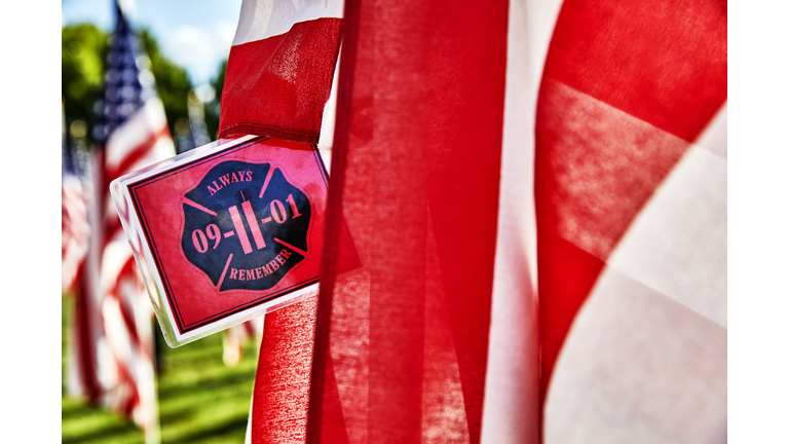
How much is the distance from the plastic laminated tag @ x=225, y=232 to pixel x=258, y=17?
4.9 inches
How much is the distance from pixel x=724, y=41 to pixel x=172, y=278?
10.5 inches
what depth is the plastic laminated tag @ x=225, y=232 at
11.2 inches
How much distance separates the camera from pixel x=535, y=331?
9.8 inches
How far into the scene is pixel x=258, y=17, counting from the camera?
12.7 inches
